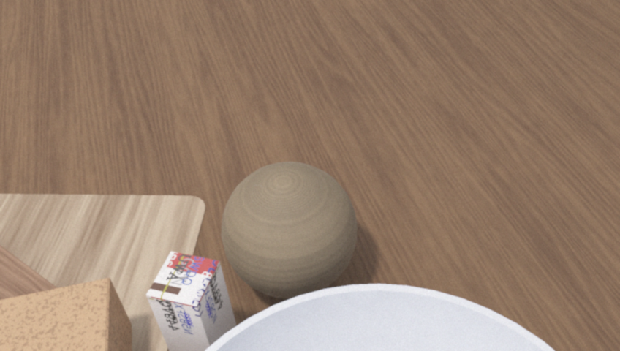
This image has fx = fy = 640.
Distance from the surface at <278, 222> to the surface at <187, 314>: 1.8 inches
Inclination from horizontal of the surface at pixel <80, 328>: 0 degrees
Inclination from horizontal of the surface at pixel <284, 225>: 37 degrees
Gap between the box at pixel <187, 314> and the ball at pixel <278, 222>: 0.4 inches
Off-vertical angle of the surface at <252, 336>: 9 degrees
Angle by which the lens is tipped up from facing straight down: 46 degrees
